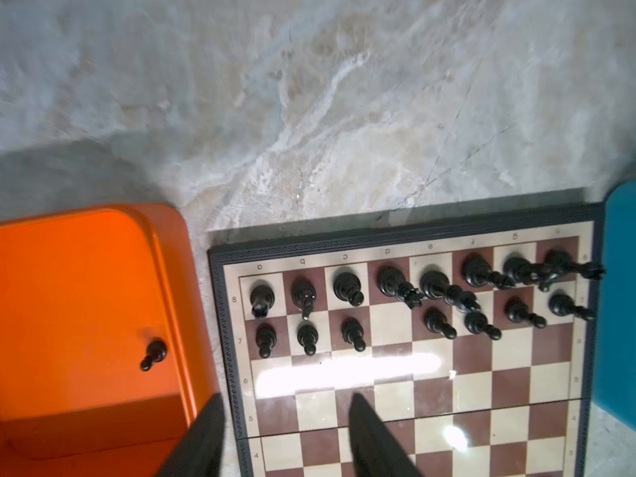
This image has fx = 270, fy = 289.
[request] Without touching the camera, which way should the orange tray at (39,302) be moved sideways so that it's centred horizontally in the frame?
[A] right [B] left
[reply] A
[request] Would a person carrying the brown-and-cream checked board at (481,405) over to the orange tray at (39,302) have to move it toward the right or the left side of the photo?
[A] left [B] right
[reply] A
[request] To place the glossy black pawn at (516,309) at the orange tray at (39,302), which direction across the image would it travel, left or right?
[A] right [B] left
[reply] B
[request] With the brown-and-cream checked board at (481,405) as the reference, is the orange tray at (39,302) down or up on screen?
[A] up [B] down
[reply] A
